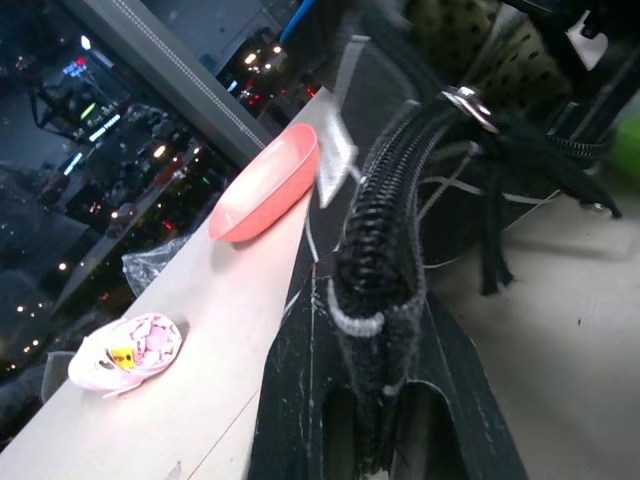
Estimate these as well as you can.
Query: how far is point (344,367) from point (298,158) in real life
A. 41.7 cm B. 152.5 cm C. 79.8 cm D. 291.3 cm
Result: A
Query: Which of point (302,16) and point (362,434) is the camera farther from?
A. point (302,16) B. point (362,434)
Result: A
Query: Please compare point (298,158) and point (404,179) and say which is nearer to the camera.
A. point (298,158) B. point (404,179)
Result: B
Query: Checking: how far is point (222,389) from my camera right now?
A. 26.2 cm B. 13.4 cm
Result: A
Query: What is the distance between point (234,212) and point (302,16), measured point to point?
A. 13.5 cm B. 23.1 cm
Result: B
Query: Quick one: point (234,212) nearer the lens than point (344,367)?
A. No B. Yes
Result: A
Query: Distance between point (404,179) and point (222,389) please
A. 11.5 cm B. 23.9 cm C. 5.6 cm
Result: B
